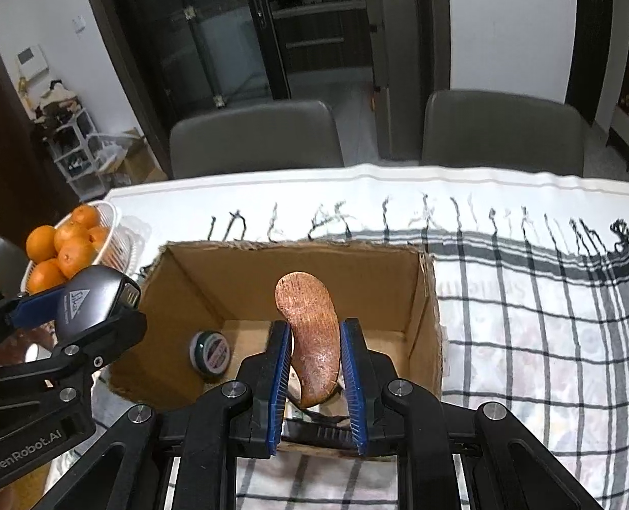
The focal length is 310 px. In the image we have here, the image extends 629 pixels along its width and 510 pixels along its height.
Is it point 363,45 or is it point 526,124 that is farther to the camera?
point 363,45

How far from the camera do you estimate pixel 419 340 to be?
246 mm

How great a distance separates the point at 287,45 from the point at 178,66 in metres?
1.862

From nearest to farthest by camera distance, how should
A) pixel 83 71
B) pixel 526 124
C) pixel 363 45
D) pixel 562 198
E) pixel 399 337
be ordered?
pixel 399 337
pixel 562 198
pixel 526 124
pixel 83 71
pixel 363 45

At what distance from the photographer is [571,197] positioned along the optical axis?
41.5 cm

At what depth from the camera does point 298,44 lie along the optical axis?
8.642 ft

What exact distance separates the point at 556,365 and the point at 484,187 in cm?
31.3

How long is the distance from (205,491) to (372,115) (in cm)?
240.2

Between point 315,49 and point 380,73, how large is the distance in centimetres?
181.1

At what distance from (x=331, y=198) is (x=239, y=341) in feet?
0.892

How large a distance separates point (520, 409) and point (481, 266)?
0.193m

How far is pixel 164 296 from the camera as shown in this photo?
268 mm

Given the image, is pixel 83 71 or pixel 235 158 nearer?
pixel 235 158

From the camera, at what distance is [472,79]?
1.029 meters

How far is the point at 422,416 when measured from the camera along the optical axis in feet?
0.228

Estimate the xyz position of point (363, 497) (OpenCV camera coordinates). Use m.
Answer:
(0.046, 0.232, 0.230)

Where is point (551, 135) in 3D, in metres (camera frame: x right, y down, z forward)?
(0.472, -0.235, 0.456)

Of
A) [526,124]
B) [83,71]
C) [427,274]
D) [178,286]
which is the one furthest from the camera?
[83,71]

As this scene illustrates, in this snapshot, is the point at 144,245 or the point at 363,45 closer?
the point at 144,245

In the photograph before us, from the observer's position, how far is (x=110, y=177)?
1.473 meters

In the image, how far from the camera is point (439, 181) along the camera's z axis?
48.8 cm

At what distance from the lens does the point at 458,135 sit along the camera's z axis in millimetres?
506

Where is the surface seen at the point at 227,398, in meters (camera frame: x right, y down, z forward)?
(-0.024, 0.040, 0.078)
